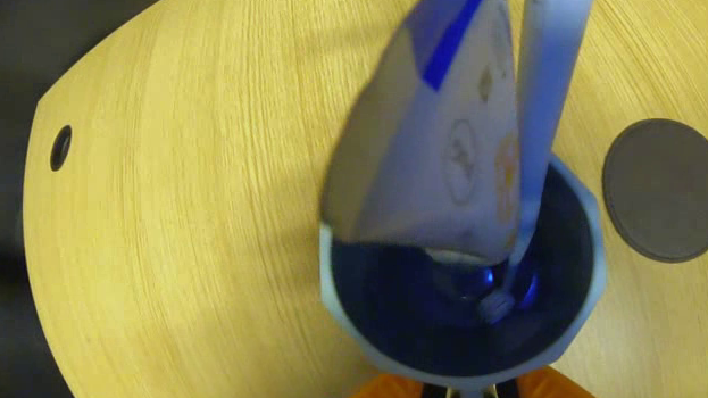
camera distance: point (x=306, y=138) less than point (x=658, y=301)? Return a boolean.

False

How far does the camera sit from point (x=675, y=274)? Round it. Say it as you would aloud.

Fifteen centimetres

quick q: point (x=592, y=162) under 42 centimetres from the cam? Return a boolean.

True

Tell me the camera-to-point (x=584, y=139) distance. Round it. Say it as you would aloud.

Eighteen centimetres

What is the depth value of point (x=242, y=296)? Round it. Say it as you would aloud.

Twenty-three centimetres

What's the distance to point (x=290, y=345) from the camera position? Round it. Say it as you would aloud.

Twenty-two centimetres

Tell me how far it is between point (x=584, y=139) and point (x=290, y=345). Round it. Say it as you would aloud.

Twenty-four centimetres

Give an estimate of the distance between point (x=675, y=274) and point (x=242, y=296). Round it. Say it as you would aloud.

Twenty-eight centimetres

